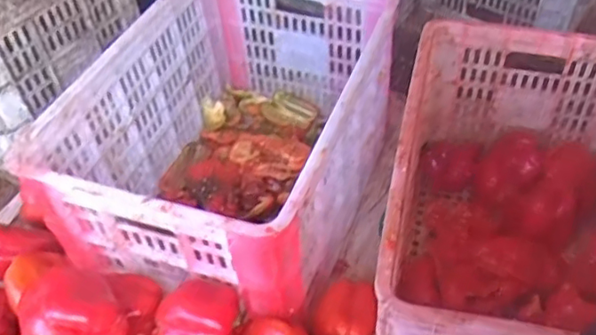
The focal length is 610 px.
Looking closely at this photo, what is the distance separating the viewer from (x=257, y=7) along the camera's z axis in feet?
3.44

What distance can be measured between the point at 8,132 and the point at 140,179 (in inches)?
8.77

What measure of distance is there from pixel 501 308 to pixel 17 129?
31.48 inches

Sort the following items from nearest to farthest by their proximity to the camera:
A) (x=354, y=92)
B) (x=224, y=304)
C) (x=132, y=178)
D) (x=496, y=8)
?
(x=224, y=304) < (x=354, y=92) < (x=132, y=178) < (x=496, y=8)

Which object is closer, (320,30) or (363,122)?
(363,122)

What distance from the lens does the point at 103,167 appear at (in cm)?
90.0

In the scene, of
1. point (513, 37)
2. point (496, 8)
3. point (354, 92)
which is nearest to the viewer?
point (354, 92)

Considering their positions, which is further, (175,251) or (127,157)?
(127,157)

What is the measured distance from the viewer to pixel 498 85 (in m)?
0.95

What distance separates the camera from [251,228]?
25.30 inches

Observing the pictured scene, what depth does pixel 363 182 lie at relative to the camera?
1038 mm

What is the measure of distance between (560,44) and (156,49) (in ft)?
2.02

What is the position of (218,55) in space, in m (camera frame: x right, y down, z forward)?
(-0.144, -0.205, 1.134)

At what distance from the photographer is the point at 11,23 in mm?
952

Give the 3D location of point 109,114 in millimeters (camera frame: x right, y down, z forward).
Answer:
(-263, -76, 892)

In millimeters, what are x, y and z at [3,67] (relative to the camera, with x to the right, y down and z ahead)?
(-440, -152, 973)

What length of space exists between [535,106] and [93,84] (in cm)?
67.2

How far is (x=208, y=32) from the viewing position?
3.586ft

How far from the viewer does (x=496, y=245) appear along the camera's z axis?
2.974 feet

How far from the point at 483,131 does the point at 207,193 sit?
0.48m

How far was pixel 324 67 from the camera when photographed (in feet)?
3.59

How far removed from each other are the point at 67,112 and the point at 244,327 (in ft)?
1.17

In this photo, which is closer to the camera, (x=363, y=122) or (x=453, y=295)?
(x=453, y=295)
